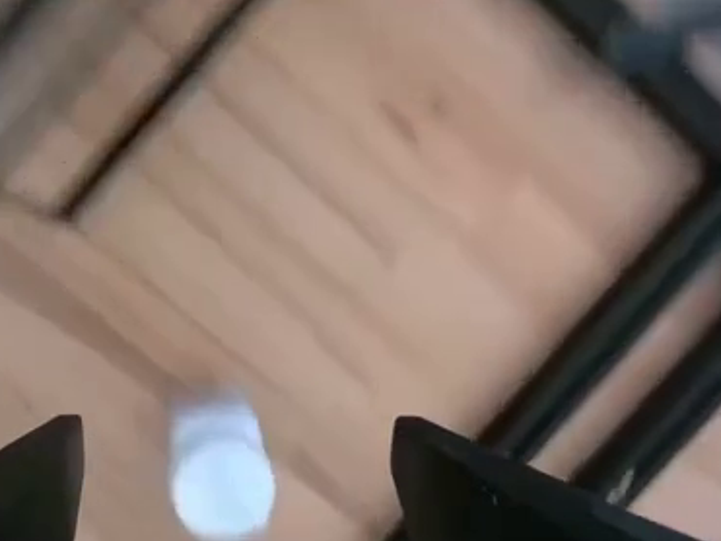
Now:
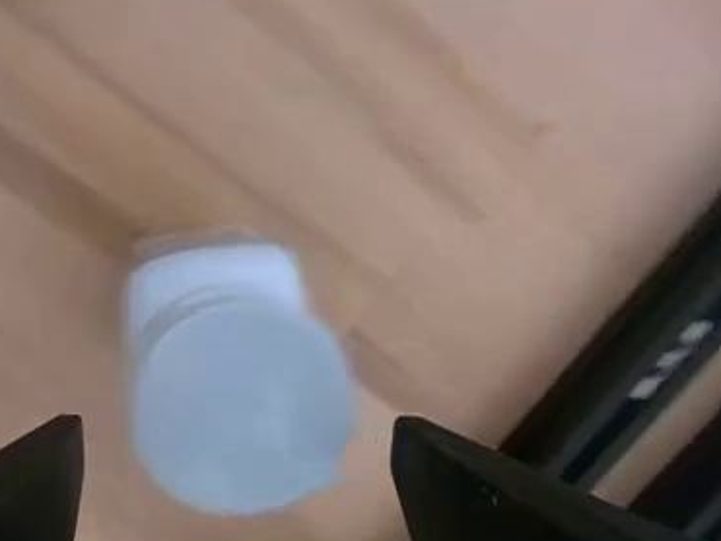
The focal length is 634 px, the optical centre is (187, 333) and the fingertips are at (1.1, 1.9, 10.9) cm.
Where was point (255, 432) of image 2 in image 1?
[235, 498]
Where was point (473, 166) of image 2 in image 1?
[371, 358]
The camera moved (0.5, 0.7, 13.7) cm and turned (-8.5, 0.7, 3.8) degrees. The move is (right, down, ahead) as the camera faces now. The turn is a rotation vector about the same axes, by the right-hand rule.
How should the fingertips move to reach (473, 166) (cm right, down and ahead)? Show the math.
Same point in image 1: (371, 358)
Lens distortion: small
Without the rotation = (371, 358) rotated by (8.5, -0.7, -3.8) degrees = (362, 252)
Parallax in x = 362 - 473 = -111 px
Pixels from centre = 362 - 187 = 175 px
Depth = (focal length * move right - pixels from centre * move ahead) / parallax = (634 * 0.5 - 175 * 13.7) / (-111) = (317 - 2397.5) / (-111) = -2080.5 / (-111) = 18.7 cm
Right of the camera = (x - centre x) * depth / focal length = (473 - 187) * 18.7 / 634 = 8.4 cm
Down from the camera = (y - centre y) * depth / focal length = (166 - 333) * 18.7 / 634 = -4.9 cm
From the fingertips = (right, down, depth) - fingertips = (8.4, -4.9, 18.7) - (1.1, 1.9, 10.9) = (7.3, -6.8, 7.8) cm
Between the fingers? no
